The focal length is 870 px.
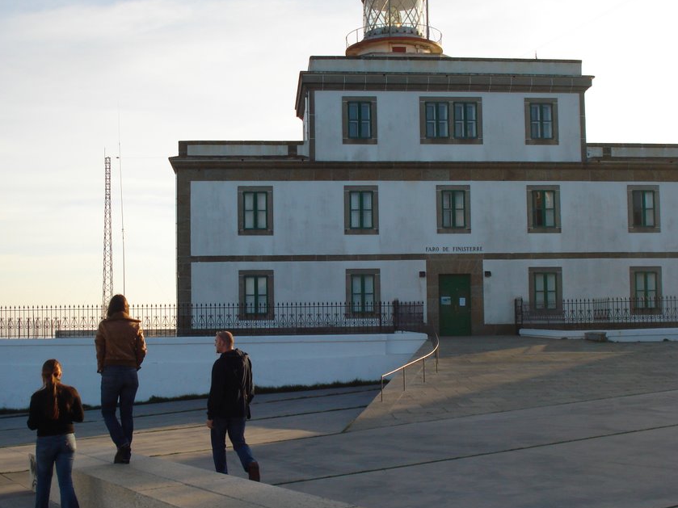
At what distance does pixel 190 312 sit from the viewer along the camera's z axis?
3063 cm

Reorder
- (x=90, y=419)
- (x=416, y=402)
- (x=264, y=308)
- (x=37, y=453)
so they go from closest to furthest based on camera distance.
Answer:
(x=37, y=453)
(x=416, y=402)
(x=90, y=419)
(x=264, y=308)

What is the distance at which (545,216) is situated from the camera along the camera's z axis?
3286 cm

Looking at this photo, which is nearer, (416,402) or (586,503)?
(586,503)

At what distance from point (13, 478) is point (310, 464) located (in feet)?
12.1

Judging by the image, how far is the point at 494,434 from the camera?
1239cm

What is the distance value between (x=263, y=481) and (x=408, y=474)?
1.61 metres

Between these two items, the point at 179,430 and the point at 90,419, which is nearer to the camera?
the point at 179,430

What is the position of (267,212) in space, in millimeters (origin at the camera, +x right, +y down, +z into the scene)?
(-2613, -1525, 31660)

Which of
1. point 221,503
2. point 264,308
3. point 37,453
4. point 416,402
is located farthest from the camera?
point 264,308

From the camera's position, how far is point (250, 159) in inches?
1242

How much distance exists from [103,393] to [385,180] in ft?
79.0

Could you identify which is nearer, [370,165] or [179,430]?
[179,430]

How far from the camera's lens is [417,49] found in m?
37.7

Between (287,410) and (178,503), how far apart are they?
1250 cm

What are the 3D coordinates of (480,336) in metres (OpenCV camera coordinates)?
(5.08, 2.96, 31.46)

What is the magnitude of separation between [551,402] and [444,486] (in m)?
7.81

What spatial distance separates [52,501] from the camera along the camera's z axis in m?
8.75

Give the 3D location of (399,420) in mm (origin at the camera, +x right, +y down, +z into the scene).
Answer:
(1009, 2774, 14534)

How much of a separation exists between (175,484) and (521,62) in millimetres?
28831

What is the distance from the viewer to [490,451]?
431 inches

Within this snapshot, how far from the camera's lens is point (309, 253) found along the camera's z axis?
31612 mm

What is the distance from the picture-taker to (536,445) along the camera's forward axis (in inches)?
447
